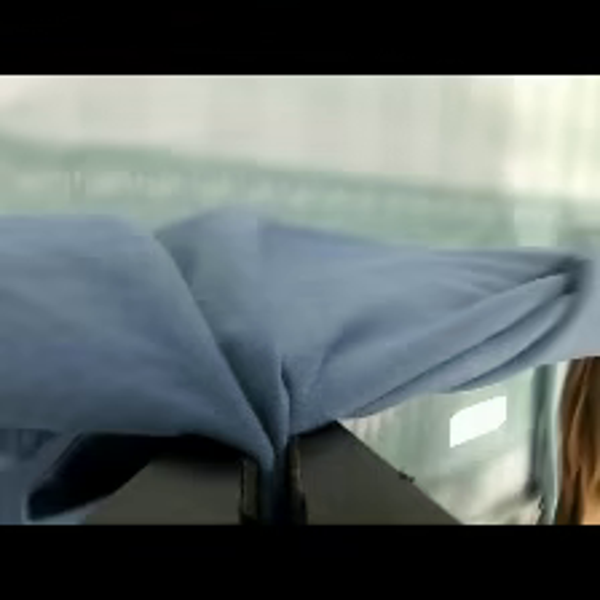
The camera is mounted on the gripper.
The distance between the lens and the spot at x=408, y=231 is 50.9 centimetres.
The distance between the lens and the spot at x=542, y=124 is 64.7 centimetres.
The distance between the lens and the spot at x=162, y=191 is 34.9 centimetres.
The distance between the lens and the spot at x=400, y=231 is 50.1 centimetres.
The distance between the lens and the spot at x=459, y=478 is 61.3 centimetres.
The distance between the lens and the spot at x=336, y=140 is 44.1 centimetres.
